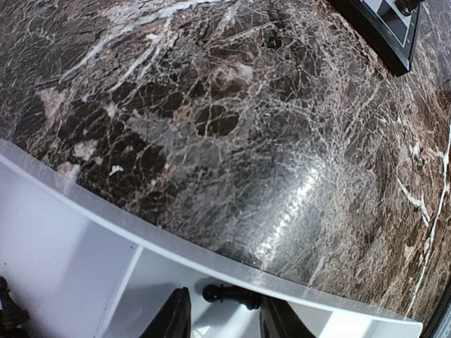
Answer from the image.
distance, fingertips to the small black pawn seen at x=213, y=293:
5 mm
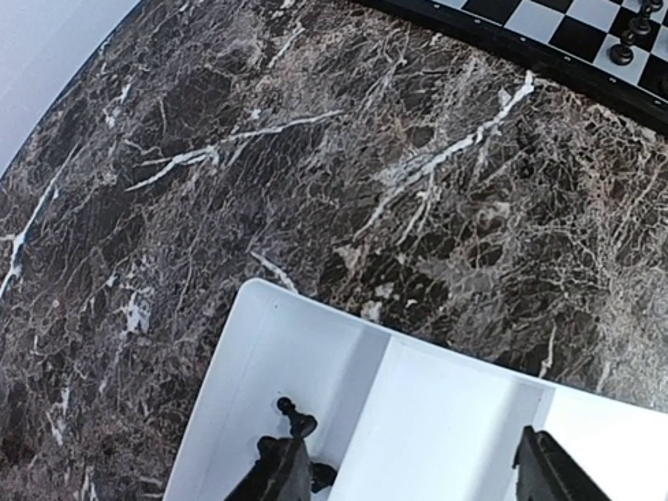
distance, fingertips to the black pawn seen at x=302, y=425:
152 mm
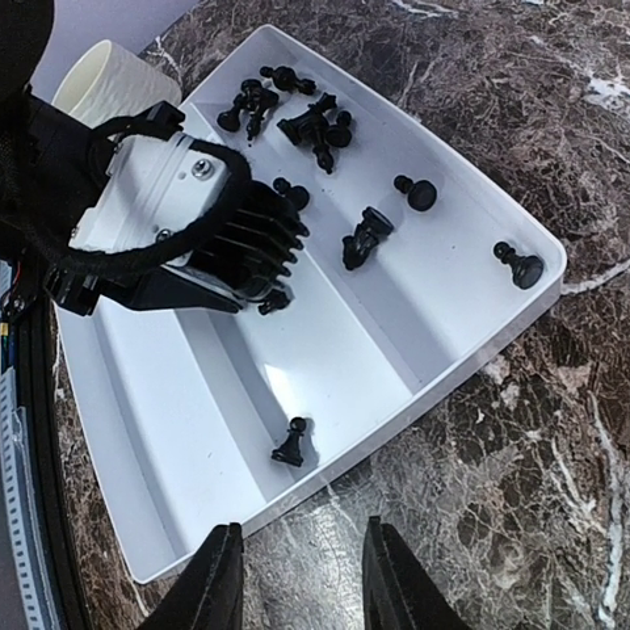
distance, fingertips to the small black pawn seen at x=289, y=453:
118 mm
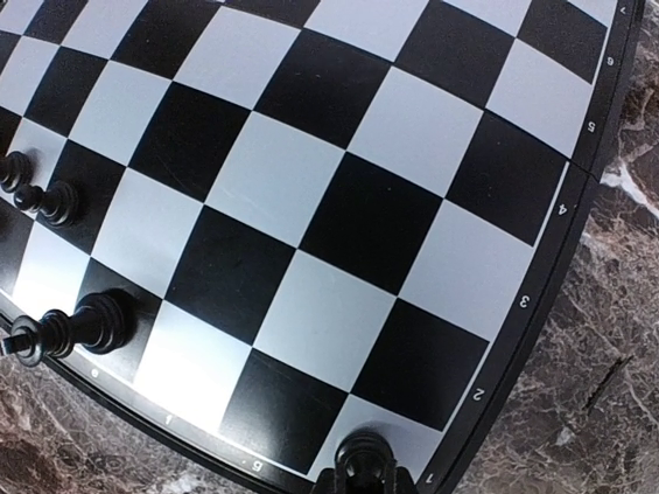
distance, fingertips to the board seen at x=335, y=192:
80 mm
